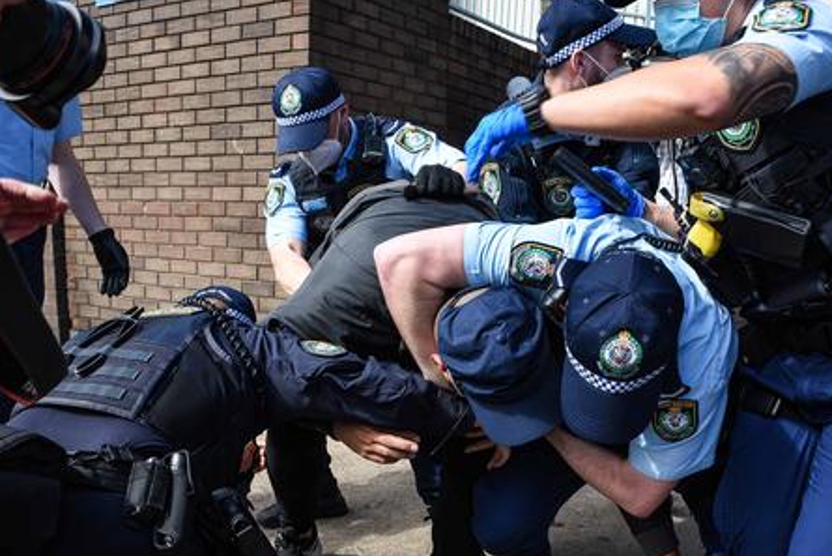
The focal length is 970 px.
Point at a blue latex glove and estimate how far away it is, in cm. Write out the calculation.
Location: (494, 137)
Endpoints: (468, 165), (522, 109)
Apparent size = √((522 − 468)² + (165 − 109)²) = 78 px
Physical size ≈ 11.0 cm
Depth = focal length × physical size / apparent size = 970 × 11.0 / 78 = 136.8 cm
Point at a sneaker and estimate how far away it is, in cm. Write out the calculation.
Location: (322, 508)
Endpoints: (257, 519), (344, 498)
Apparent size = √((344 − 257)² + (519 − 498)²) = 89 px
Physical size ≈ 19.4 cm
Depth = focal length × physical size / apparent size = 970 × 19.4 / 89 = 211.4 cm
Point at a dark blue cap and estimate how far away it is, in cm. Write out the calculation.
Location: (619, 347)
Endpoints: (602, 442), (636, 253)
Apparent size = √((636 − 602)² + (442 − 253)²) = 192 px
Physical size ≈ 24.9 cm
Depth = focal length × physical size / apparent size = 970 × 24.9 / 192 = 125.8 cm
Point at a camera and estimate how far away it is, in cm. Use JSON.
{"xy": [36, 57], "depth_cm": 79.9}
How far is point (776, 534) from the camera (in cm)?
132.7
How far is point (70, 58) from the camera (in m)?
0.823
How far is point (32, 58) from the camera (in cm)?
79.8
